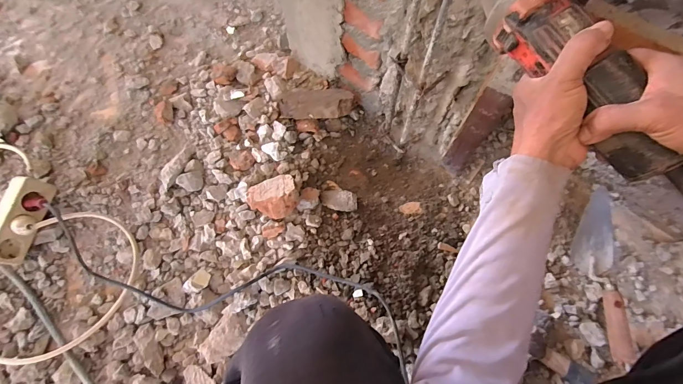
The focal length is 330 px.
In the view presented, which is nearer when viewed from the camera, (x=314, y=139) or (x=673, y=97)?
(x=673, y=97)

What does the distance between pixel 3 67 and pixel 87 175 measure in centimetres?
41.7

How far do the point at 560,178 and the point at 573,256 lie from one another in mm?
467

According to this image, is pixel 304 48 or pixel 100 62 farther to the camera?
pixel 100 62

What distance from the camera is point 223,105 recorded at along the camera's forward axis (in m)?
0.736

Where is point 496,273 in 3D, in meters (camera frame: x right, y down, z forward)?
(0.132, 0.070, 0.285)

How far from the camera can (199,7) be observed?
2.966 feet

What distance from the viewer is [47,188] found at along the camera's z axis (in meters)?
0.645

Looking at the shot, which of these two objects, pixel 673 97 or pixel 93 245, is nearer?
pixel 673 97

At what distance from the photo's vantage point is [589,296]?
24.57 inches

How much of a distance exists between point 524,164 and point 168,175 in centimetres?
63.2

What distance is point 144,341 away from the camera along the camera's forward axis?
56.9 cm

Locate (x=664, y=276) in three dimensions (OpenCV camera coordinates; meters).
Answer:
(0.640, 0.168, 0.662)

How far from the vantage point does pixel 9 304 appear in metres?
0.599

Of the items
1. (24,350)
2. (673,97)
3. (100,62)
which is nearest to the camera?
(673,97)

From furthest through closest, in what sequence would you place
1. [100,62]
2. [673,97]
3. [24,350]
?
[100,62], [24,350], [673,97]

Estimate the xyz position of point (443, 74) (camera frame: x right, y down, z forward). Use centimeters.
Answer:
(16.3, -18.7, 53.4)

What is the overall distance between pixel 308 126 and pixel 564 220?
56.5 cm

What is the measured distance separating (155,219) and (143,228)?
1.03 inches

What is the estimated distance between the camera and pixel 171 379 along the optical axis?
0.567m

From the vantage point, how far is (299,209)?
643 mm

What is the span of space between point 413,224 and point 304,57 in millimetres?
456

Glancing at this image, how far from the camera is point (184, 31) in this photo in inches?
34.22
